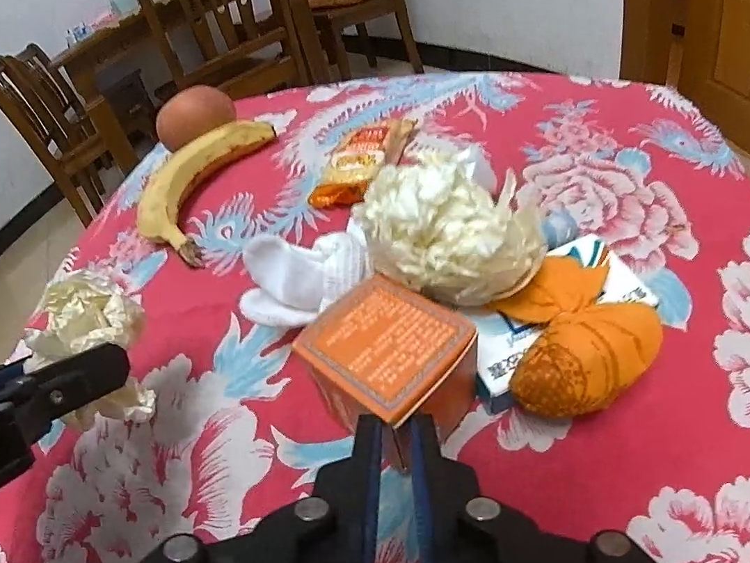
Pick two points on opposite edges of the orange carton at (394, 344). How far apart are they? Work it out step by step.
Physical size: about 4.6 cm
Endpoints: (360, 415), (420, 294)
Apparent size = sqrt((420 - 360)^2 + (415 - 294)^2) = 135 px
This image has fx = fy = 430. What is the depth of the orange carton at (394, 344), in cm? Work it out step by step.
Distance from the camera = focal length * physical size / apparent size = 430 * 4.6 / 135 = 14.7 cm
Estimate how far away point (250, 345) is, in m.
0.21
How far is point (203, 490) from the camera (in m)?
0.16
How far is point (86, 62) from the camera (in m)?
0.77
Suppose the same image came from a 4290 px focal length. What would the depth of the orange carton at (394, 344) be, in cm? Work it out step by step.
Distance from the camera = focal length * physical size / apparent size = 4290 * 4.6 / 135 = 146.2 cm
